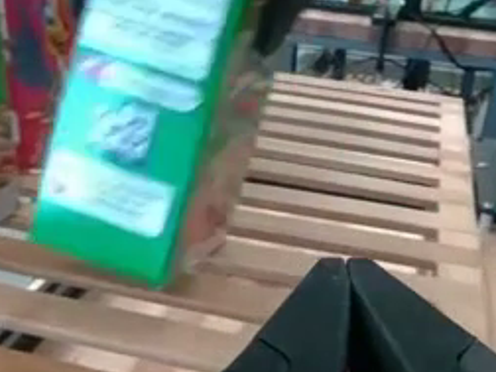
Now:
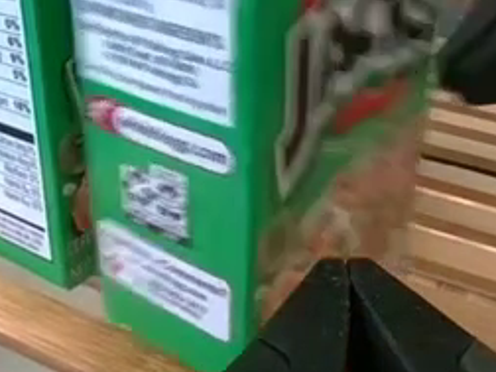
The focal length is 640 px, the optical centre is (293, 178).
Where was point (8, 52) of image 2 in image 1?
out of view
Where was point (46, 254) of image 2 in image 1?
out of view
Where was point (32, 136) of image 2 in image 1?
out of view
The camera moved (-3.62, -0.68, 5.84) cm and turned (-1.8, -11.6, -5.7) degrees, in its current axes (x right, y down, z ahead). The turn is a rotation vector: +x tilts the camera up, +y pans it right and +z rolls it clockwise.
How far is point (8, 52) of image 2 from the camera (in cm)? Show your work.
In image 1: out of view, so can't triangulate
Estimated depth ≈ 12.9 cm
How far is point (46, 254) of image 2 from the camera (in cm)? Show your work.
In image 1: out of view, so can't triangulate
Estimated depth ≈ 14.9 cm
